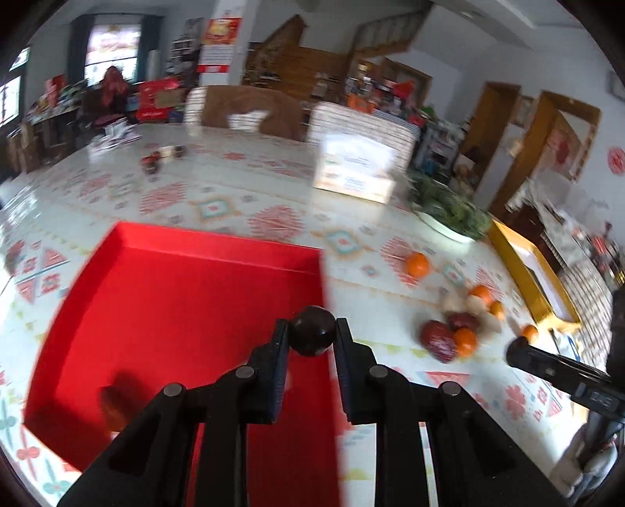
shallower of point (338, 261) and the red tray located at (164, 242): The red tray located at (164, 242).
more remote of point (380, 360) and point (207, 389): Point (380, 360).
point (143, 147) depth from viewpoint: 0.44 meters.
camera range to point (497, 153): 2.14 meters.
